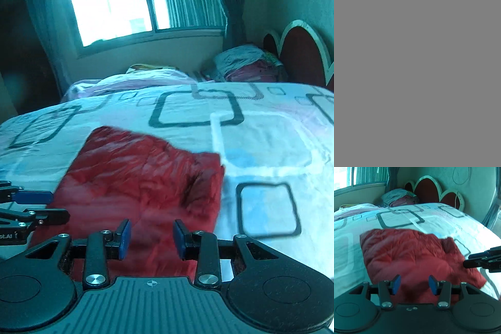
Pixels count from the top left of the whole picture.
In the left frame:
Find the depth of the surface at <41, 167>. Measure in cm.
42.8 centimeters

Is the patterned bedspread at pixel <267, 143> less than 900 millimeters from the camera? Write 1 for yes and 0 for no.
1

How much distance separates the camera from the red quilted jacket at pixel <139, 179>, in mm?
293 millimeters

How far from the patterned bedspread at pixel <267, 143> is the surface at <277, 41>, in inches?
59.3 inches

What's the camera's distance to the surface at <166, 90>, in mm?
691 millimeters

